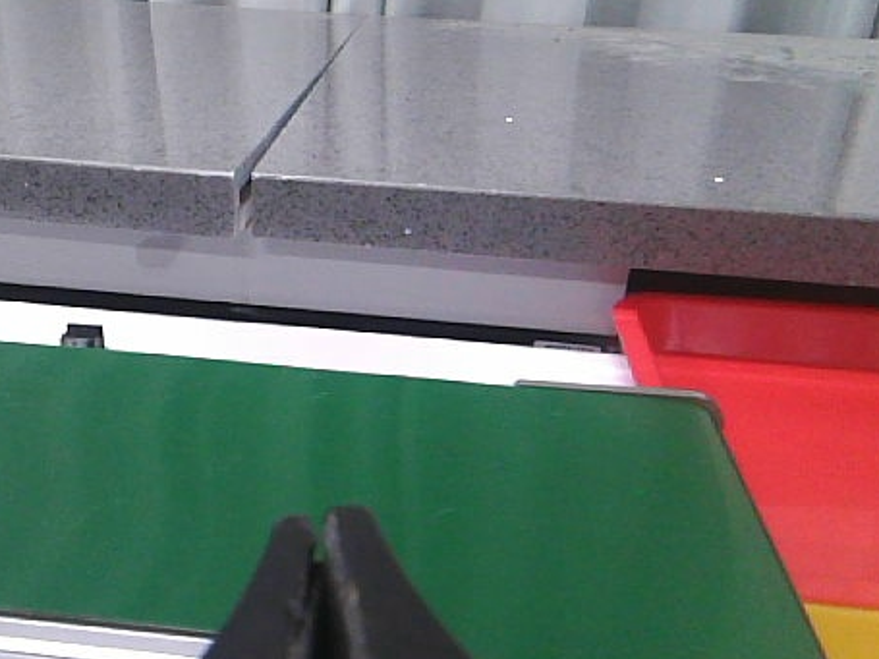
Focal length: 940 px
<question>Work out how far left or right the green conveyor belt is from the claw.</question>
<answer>82 mm right</answer>
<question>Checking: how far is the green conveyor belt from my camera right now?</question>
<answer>300 mm</answer>
